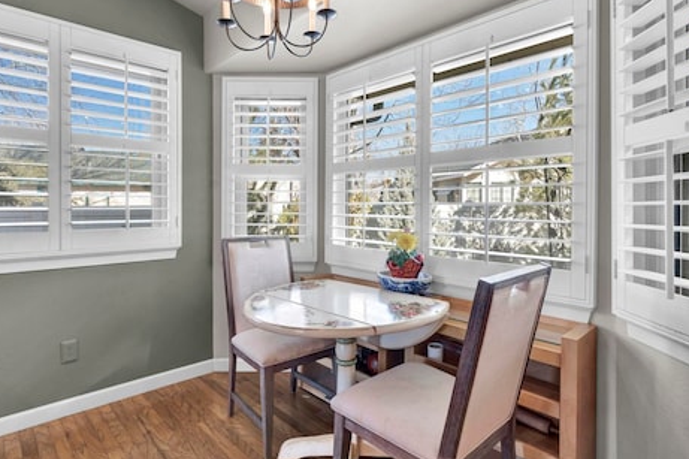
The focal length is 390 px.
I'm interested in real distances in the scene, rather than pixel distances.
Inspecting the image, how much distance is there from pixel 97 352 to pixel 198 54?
85.1 inches

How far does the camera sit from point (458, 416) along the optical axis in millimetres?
1180

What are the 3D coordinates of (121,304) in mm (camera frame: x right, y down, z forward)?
(-1466, 484, 2629)

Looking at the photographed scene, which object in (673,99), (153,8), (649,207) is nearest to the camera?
(673,99)

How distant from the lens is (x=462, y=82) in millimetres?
2138

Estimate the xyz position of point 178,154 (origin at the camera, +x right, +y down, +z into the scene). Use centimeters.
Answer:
(-120, -55, 282)

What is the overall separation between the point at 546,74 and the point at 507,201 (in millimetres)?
610

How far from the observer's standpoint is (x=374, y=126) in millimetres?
2556

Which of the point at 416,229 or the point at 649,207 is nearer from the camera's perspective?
the point at 649,207

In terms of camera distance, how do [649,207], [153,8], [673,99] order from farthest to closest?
[153,8]
[649,207]
[673,99]

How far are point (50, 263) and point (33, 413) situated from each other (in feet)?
2.77

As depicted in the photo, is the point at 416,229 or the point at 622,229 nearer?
the point at 622,229

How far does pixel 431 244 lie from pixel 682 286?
1.22 metres

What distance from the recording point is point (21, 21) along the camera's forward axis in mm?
2144

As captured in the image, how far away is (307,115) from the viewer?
296cm

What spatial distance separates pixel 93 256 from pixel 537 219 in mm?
2565

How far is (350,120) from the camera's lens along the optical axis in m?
2.70

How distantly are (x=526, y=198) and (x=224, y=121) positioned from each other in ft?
7.19

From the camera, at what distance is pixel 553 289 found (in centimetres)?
180

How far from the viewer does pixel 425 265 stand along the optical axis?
2357mm

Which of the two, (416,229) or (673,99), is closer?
(673,99)

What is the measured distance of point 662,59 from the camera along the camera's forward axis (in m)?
1.27

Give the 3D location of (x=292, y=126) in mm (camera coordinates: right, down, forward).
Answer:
(-399, -795, 2967)
